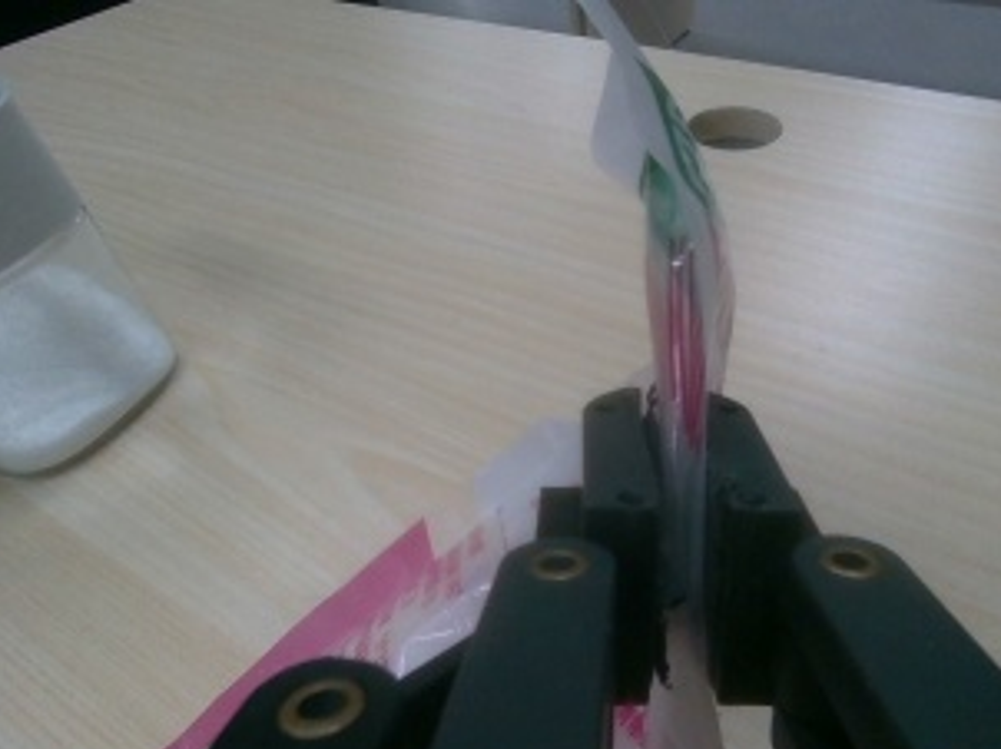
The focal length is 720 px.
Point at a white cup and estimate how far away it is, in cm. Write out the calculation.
Position in the image: (28, 343)
Edge pixels: (33, 130), (33, 468)
Span in the image = 468 - 130 = 338 px
Real span ~ 10.6 cm
Depth = focal length * real span / span in the image = 720 * 10.6 / 338 = 22.6 cm
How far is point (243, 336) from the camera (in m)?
0.284
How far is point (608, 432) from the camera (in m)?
0.093
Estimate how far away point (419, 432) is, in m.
0.242
